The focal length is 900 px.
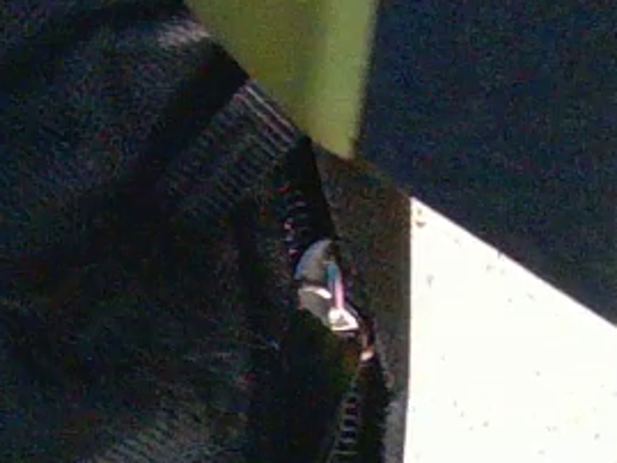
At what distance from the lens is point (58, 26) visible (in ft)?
0.403

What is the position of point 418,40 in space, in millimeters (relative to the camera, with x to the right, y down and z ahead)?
(9, -15, 71)

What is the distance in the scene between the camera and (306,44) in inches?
2.96

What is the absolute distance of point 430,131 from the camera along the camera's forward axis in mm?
72

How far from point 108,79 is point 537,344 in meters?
0.137

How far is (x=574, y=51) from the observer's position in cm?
6.6

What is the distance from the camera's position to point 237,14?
8.7cm

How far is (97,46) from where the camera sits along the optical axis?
12.5 centimetres

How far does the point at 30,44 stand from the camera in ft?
0.400

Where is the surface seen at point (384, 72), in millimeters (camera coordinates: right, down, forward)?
(6, -13, 73)

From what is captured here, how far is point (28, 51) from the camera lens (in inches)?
4.80

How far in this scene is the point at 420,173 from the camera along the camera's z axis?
0.240 ft

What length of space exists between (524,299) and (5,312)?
133 mm

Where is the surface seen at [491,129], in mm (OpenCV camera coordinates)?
(14, -8, 70)
